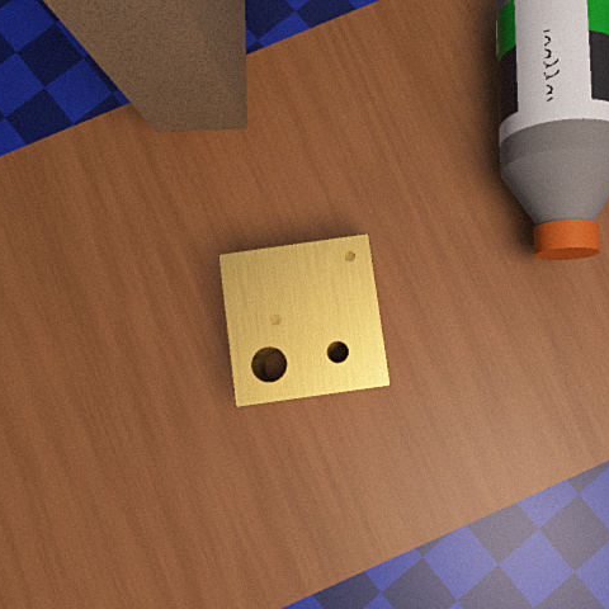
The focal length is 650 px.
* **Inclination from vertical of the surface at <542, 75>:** 59 deg
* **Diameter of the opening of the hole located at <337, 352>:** 1 cm
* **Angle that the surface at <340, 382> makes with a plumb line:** 90 deg
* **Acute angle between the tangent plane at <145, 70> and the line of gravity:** 0 deg
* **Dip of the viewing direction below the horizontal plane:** 81 deg
